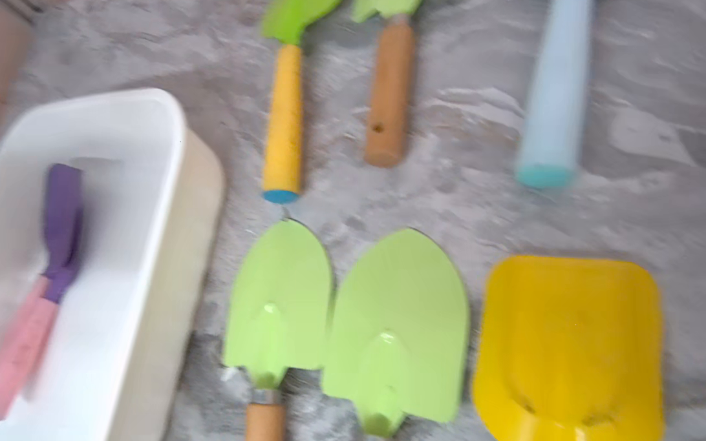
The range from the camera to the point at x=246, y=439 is twenty-three centimetres.
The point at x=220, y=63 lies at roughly thirty-eight centimetres from the camera.
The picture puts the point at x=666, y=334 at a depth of twenty-one centimetres.
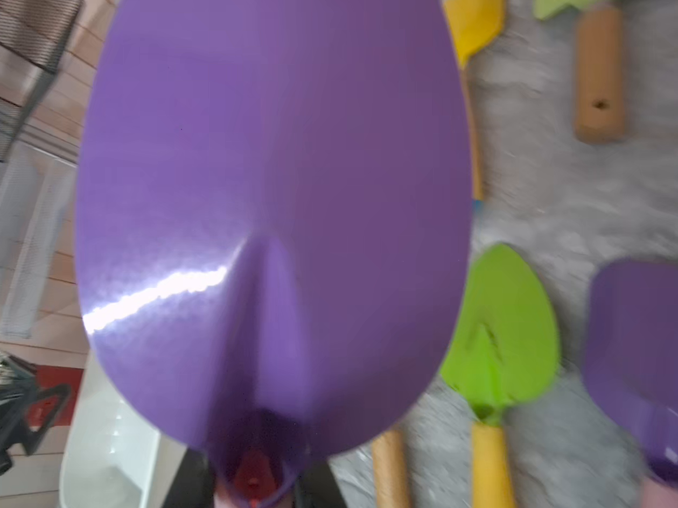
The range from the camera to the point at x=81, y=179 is six centimetres.
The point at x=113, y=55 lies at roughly five centimetres from the camera.
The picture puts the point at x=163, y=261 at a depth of six centimetres.
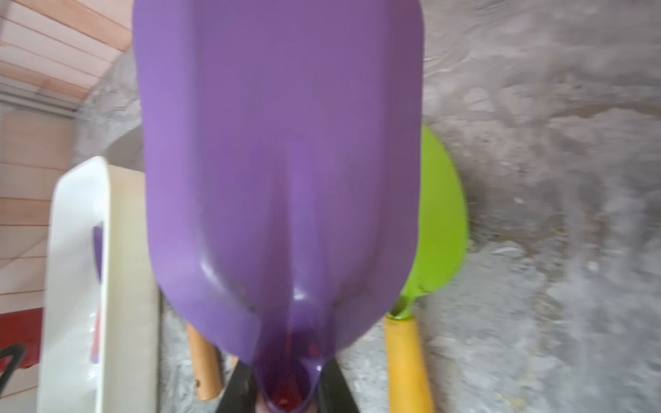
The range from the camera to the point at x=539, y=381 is sixteen centimetres.
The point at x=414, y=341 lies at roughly seventeen centimetres from the camera.
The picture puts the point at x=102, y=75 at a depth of fifty-seven centimetres.
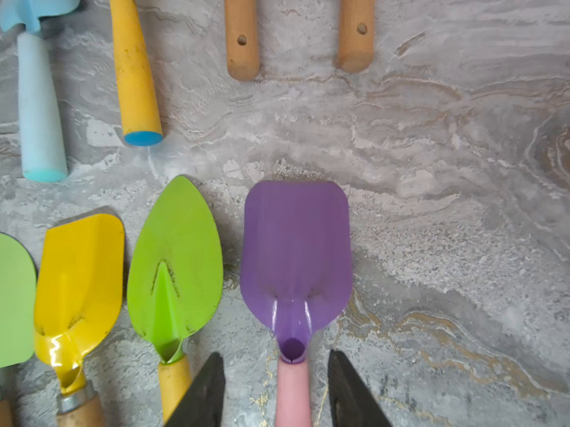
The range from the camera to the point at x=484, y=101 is eighteen centimetres.
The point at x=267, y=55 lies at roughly twenty centimetres from the camera.
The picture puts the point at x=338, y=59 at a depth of nineteen centimetres.
